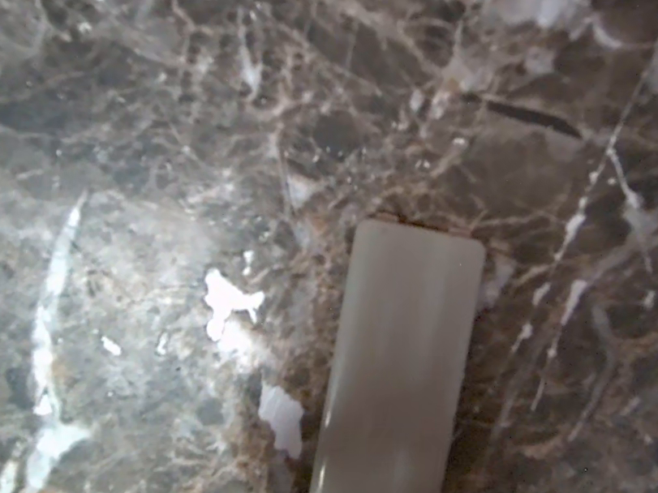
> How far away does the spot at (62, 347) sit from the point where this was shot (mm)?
113 millimetres.
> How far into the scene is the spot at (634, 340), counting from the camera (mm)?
99 millimetres.
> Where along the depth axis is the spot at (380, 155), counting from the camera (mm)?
98 millimetres.
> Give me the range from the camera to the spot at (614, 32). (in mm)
89 millimetres.
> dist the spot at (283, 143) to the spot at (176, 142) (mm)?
20 millimetres.
